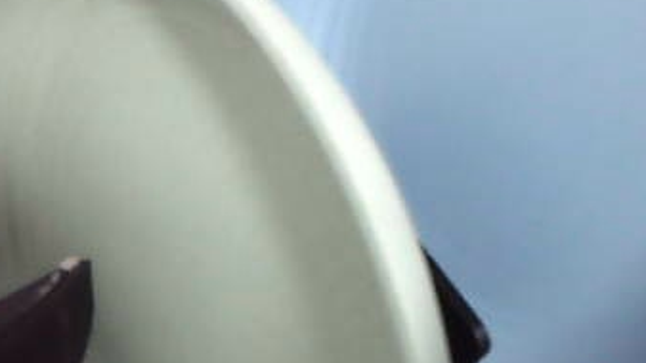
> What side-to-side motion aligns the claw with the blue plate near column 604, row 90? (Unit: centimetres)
6.7 cm to the right
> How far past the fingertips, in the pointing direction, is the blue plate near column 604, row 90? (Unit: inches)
~5.4 in
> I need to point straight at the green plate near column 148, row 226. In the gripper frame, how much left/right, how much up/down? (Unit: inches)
2.3 in to the left / 1.2 in down
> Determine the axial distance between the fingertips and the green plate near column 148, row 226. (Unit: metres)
~0.074 m
